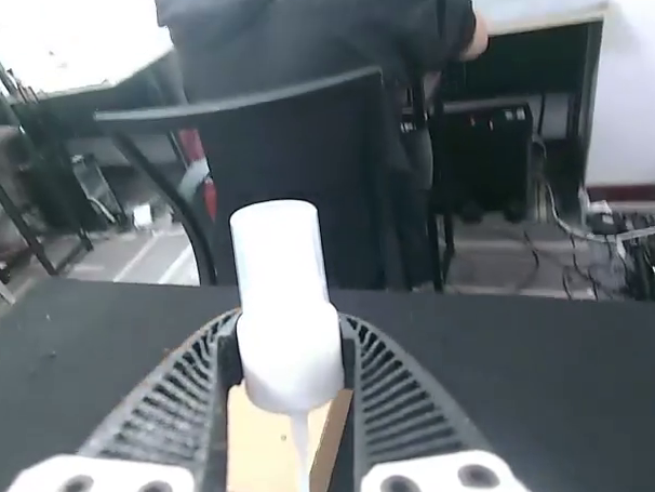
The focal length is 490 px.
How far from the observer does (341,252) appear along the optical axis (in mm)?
834

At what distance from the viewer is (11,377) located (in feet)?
1.786

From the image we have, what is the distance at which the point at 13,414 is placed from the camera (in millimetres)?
501

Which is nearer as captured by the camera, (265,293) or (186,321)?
(265,293)

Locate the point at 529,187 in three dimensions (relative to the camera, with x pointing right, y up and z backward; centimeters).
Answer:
(61.5, 17.9, -151.9)

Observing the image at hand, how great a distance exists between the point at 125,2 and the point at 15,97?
62.2 centimetres

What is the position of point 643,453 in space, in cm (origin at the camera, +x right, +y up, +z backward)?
(21.8, -14.3, -34.6)

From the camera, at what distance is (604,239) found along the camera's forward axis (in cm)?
131.4

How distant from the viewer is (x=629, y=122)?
4.532 ft

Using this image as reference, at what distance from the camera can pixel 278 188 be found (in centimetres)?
75.7

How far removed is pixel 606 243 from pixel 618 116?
14.47 inches

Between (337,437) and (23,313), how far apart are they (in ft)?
1.575

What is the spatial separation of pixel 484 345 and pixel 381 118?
0.387 m

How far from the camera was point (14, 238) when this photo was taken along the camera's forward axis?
6.751 feet

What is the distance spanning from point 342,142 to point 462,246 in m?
0.872

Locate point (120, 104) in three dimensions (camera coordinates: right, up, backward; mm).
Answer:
(-858, 587, -2009)

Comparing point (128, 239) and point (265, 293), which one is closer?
point (265, 293)

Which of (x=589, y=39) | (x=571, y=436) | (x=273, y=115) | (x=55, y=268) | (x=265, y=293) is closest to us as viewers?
(x=265, y=293)

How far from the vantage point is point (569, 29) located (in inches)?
49.33

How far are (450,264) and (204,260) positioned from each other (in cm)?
76.3

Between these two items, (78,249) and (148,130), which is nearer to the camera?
(148,130)

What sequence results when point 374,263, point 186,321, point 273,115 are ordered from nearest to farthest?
point 186,321 → point 273,115 → point 374,263

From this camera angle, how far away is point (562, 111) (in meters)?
1.415
